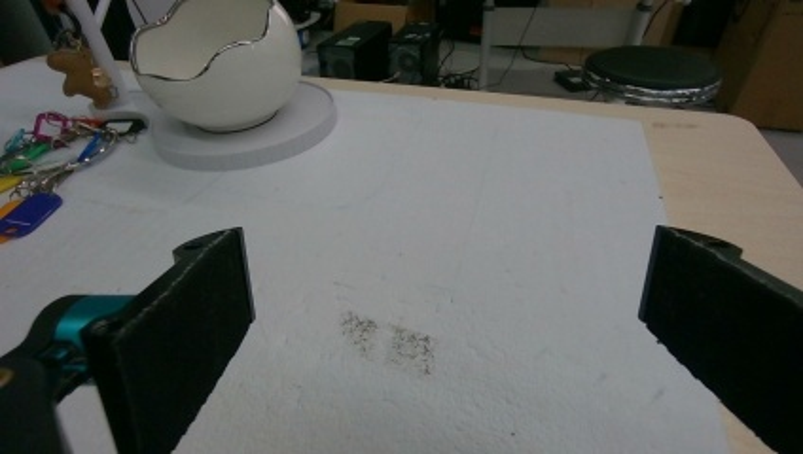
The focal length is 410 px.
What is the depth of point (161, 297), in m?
0.062
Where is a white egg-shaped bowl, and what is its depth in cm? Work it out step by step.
Position in the image: (216, 55)
Opposite edges: (131, 66), (300, 66)
Apparent span = 300 - 131 = 169 px
Real span ≈ 12.9 cm
Depth = focal length × real span / apparent span = 410 × 12.9 / 169 = 31.3 cm
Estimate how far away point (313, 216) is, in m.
0.280
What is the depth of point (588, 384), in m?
0.183
